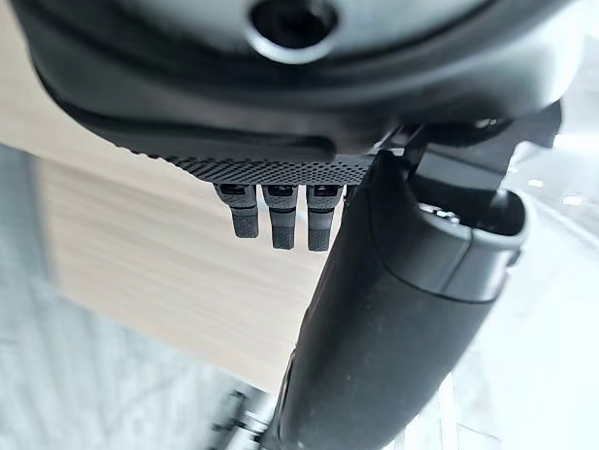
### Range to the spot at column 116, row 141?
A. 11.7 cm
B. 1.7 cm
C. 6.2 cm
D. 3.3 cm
C

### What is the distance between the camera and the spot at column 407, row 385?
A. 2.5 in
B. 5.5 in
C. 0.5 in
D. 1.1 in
A

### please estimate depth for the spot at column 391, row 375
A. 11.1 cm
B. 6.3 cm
B

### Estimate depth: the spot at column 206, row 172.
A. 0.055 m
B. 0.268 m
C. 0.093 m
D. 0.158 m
C

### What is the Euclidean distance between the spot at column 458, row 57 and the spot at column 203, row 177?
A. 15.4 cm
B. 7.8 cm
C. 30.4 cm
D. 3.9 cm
B

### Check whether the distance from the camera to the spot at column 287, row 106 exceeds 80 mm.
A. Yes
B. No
B

